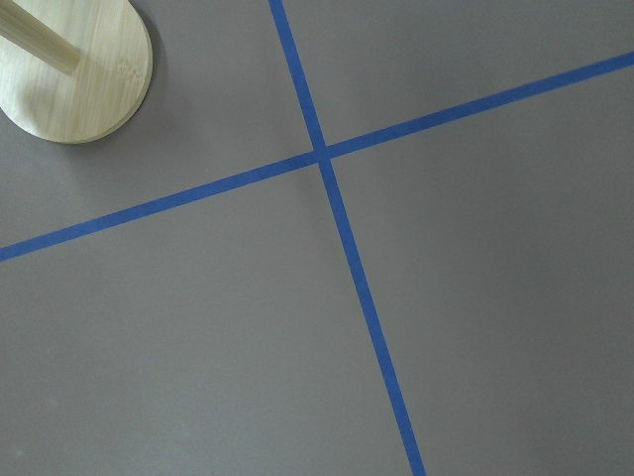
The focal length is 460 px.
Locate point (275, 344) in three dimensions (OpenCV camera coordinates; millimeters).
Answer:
(-33, 82, 362)

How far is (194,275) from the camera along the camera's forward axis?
363mm

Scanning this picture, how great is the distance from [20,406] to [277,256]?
0.792 ft

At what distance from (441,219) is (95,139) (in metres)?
0.27

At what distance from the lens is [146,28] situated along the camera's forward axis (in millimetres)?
354

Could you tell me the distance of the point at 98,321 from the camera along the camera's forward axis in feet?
1.20

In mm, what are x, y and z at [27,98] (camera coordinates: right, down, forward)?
(-223, -109, 352)

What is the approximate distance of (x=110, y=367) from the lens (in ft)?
1.20

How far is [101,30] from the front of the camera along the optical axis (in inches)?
13.78

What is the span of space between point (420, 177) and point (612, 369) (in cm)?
21.0

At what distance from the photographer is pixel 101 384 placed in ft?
1.21

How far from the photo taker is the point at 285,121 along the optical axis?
359 mm

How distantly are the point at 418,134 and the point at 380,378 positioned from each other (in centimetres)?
19.2

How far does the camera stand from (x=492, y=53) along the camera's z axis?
353 mm

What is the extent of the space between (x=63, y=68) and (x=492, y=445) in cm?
43.5

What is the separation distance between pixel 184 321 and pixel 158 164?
0.13 m

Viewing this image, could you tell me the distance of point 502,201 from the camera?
1.163 ft

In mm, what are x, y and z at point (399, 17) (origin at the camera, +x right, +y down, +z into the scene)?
(63, -172, 354)
